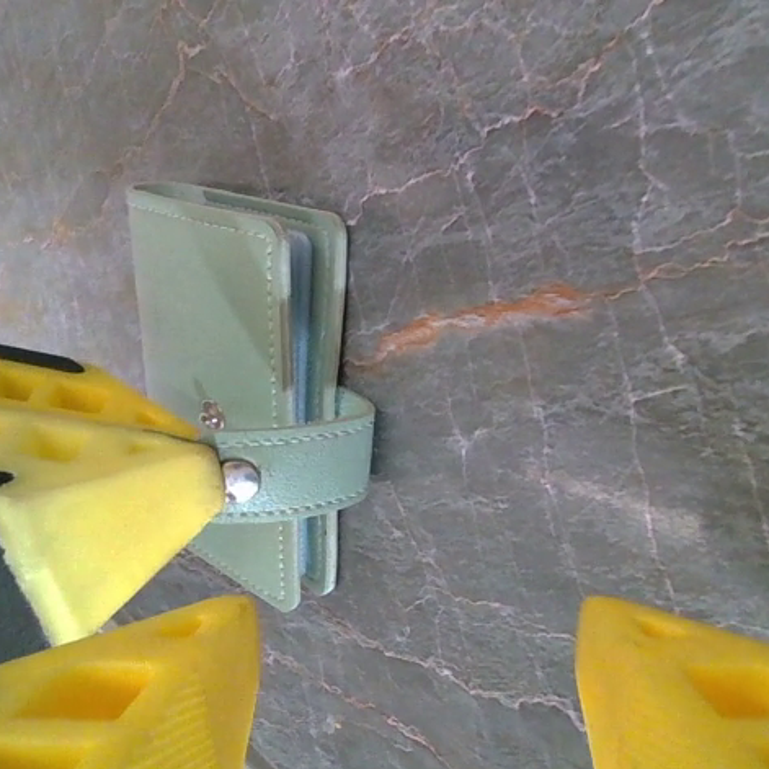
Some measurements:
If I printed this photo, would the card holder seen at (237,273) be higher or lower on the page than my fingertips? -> Higher.
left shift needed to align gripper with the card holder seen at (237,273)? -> Yes.
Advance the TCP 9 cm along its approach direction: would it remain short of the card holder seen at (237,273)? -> No.
